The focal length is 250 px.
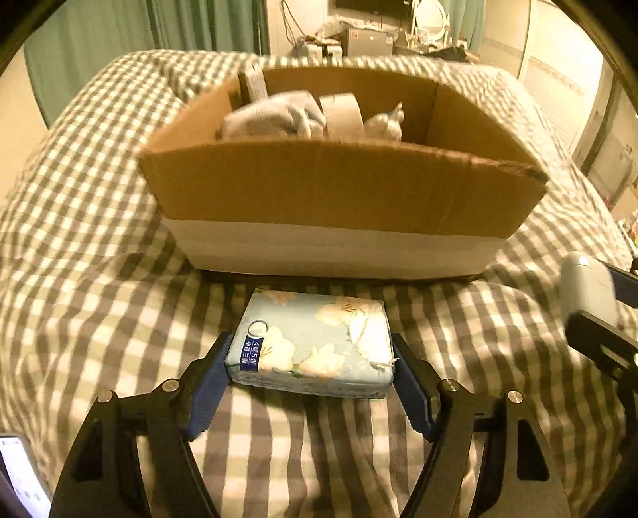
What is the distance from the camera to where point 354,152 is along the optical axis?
3.01 inches

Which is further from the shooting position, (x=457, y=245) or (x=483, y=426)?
(x=457, y=245)

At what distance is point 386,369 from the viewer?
0.300ft

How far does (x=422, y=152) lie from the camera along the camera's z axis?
7.3cm

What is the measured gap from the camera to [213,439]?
0.073 metres

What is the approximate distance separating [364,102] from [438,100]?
8.3 cm

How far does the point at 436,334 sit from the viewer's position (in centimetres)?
13.4

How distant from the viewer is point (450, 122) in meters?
0.185

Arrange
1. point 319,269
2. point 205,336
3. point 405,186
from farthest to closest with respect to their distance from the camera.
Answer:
1. point 319,269
2. point 205,336
3. point 405,186

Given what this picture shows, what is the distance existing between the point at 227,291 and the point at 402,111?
0.804ft

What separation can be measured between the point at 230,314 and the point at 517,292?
0.640 ft

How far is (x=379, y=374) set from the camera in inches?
3.54

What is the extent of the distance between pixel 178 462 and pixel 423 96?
1.041ft

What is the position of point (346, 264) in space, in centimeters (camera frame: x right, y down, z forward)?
(1.9, -0.4, 12.7)

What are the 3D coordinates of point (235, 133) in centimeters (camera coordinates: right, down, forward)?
(-5.0, -9.4, 14.3)

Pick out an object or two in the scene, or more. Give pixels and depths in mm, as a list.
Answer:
- cardboard box [342, 188]: 89 mm
- blue floral tissue pack [313, 346]: 99 mm

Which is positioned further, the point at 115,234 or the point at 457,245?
the point at 115,234

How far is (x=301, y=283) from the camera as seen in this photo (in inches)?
5.70
